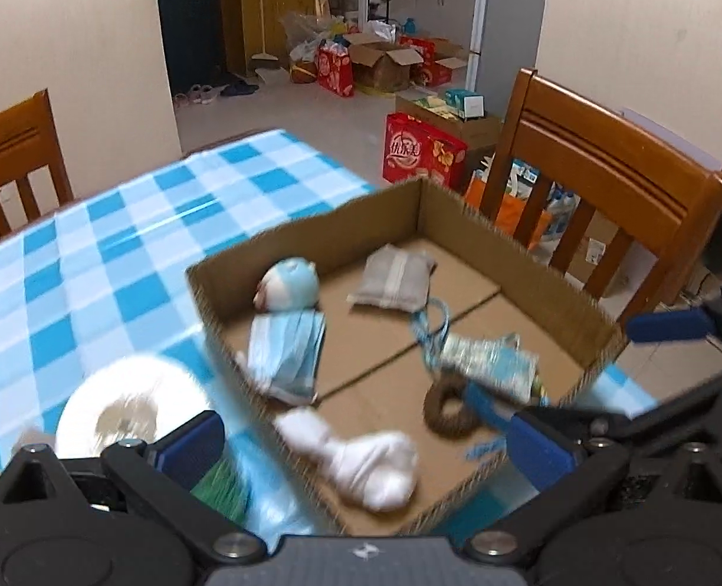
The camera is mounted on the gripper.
point x=282, y=308 z distance from camera - 0.350 m
point x=96, y=519 z distance from camera - 0.054 m
point x=464, y=309 z distance from camera - 0.378 m
point x=710, y=410 z distance from camera - 0.111 m
point x=110, y=76 z distance from camera - 1.557 m
point x=157, y=117 z distance from camera - 1.823 m
direct distance point x=710, y=410–point x=464, y=309 - 0.270 m
estimated depth of point x=39, y=71 - 1.313 m
